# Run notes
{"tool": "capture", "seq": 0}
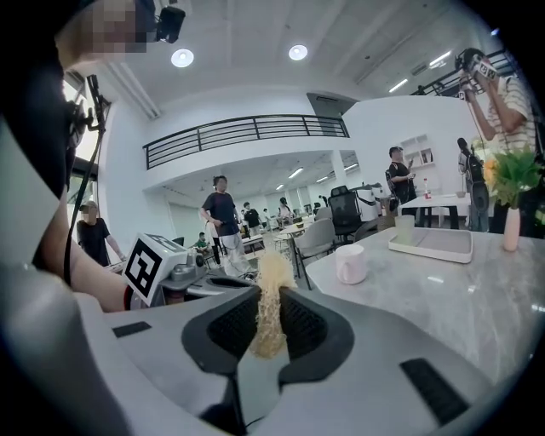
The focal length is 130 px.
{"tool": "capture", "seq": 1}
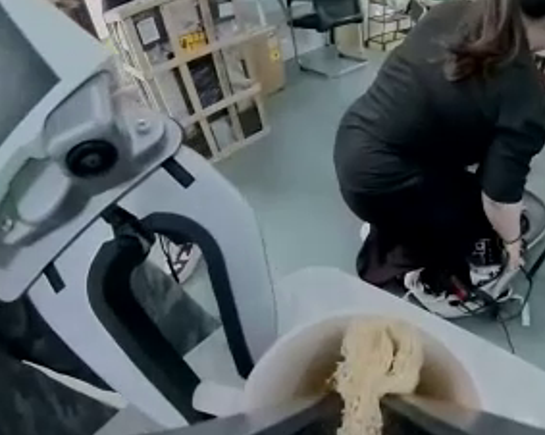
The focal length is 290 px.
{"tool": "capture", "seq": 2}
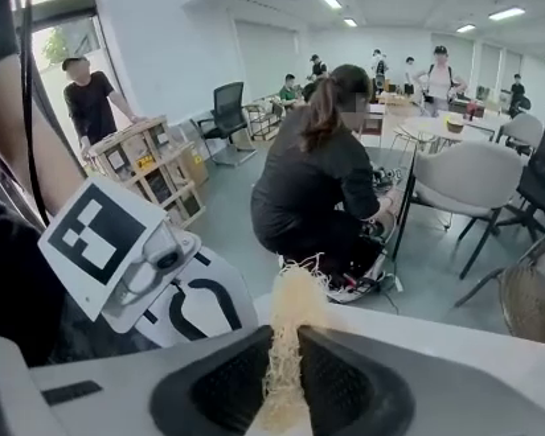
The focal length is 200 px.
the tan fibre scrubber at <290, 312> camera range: 10 cm
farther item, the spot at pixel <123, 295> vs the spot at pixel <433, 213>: the spot at pixel <433, 213>
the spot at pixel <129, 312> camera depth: 13 cm
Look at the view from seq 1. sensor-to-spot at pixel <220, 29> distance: 133 cm
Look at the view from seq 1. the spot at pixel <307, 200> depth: 131 cm
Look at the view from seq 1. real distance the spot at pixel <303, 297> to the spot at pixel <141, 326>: 12 cm
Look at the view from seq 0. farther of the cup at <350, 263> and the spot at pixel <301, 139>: the spot at pixel <301, 139>
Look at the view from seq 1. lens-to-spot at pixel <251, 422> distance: 7 cm
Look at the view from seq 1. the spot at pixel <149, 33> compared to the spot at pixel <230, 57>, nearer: the spot at pixel <149, 33>
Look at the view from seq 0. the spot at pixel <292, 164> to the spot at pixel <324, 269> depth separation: 376 cm
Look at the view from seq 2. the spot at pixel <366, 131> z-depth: 231 cm
